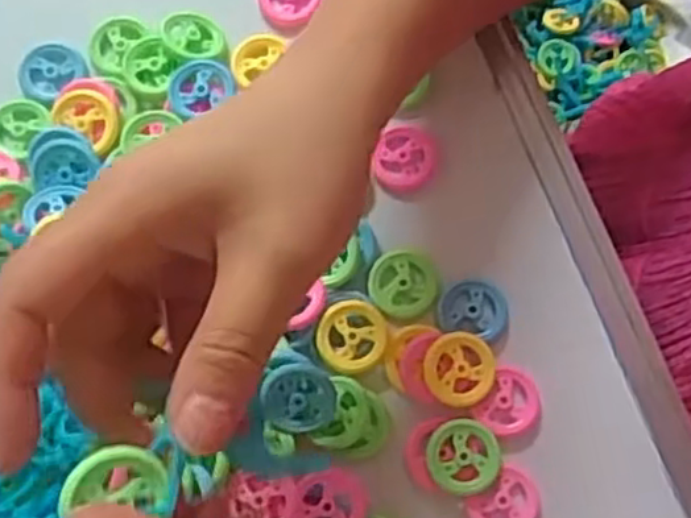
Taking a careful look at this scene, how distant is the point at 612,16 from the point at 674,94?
268mm

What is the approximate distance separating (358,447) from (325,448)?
0.01m

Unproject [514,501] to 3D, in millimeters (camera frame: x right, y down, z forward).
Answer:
(69, 99, 362)

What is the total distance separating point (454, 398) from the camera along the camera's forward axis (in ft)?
1.20

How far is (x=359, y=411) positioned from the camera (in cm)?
36.8

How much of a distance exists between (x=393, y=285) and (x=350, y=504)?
9.3 centimetres

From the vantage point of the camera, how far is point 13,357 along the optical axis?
0.794 ft

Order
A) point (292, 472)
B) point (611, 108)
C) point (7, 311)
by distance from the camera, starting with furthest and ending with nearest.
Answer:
point (611, 108) → point (292, 472) → point (7, 311)

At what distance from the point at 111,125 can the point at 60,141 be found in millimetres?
22

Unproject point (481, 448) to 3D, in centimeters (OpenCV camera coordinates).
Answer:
(5.5, 7.7, 36.2)

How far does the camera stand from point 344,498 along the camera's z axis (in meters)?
0.36

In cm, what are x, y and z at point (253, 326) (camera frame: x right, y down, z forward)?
(-2.5, 1.8, 24.9)

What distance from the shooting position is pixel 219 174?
0.26 m

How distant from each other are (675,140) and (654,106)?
0.08m

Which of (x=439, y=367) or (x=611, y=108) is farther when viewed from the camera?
(x=611, y=108)

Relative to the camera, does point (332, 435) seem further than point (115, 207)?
Yes

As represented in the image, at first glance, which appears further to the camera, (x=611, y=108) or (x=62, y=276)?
(x=611, y=108)

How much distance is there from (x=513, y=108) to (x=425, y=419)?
0.495ft

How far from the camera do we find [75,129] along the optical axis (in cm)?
40.2

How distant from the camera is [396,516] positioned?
14.07 inches

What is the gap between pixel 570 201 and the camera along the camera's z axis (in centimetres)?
41.3

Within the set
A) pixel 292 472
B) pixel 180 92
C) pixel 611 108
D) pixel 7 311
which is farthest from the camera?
pixel 611 108

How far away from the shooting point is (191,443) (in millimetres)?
242
